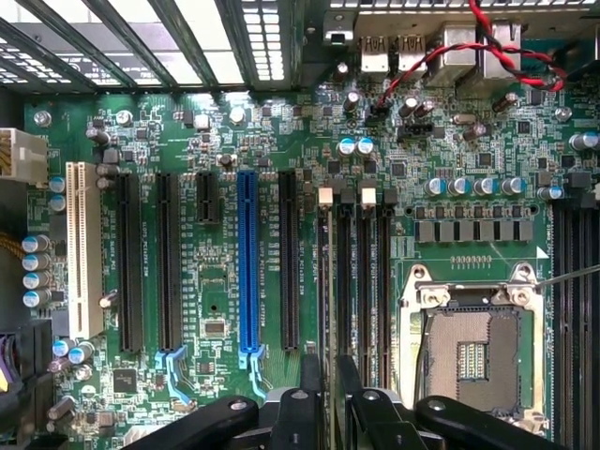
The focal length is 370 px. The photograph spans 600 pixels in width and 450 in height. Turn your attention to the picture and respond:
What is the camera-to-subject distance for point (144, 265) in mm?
191

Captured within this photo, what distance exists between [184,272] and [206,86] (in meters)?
0.096

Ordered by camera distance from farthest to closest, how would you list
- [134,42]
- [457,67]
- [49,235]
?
1. [49,235]
2. [457,67]
3. [134,42]

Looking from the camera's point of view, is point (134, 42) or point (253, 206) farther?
point (253, 206)

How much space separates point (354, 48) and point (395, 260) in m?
0.109

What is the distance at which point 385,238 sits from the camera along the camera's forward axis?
0.630 feet

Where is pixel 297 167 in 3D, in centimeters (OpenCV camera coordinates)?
(-0.1, -3.2, 19.3)

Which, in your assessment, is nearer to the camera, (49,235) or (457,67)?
(457,67)

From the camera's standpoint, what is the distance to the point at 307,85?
0.192 m

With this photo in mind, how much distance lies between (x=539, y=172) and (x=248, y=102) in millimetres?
157

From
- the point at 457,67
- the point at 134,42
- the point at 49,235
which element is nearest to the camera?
the point at 134,42

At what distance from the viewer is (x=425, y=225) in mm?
189

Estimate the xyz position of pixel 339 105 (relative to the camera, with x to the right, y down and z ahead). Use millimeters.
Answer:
(21, -65, 193)

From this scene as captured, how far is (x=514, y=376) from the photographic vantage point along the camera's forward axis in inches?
7.64

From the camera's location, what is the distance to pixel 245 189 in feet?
0.610

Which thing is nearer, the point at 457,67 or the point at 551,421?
the point at 457,67

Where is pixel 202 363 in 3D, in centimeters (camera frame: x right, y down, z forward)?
(-5.1, 7.0, 19.3)

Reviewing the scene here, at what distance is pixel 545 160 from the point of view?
0.633ft

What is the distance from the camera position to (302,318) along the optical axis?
0.193m

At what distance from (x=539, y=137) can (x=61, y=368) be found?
27.4 centimetres

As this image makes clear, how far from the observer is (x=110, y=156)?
0.188 m

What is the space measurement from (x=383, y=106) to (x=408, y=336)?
11.7 cm

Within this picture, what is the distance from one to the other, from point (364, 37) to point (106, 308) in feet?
0.613
